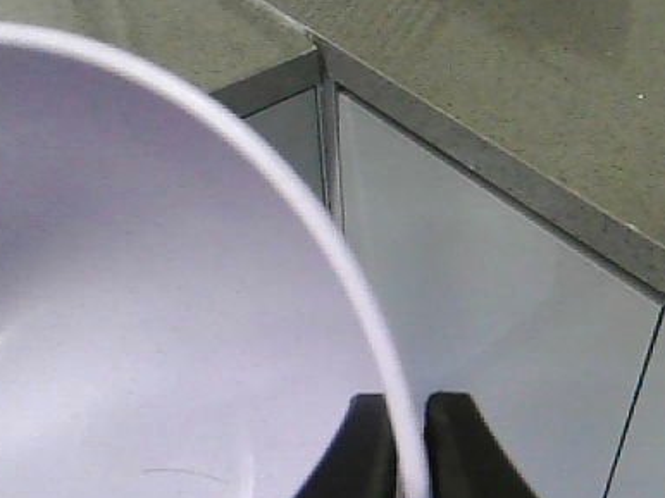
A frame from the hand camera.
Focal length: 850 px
Operator: what is distance of the surface at <69, 319> to the camera
A rough figure will do. Answer in a sentence.
Robot: In camera coordinates, the surface at <69, 319> has a depth of 6 in.
Operator: the surface at <486, 381> further from lens than the surface at <126, 133>
Yes or no?
Robot: Yes.
Operator: Would the surface at <374, 64> be farther from the viewpoint than the surface at <69, 42>? Yes or no?
Robot: Yes.
Operator: Based on this photo, what's the distance between the surface at <374, 64> and the surface at <119, 109>? A rough figure will do. Answer in a sentence.
Robot: The Euclidean distance from the surface at <374, 64> to the surface at <119, 109> measures 26 in.
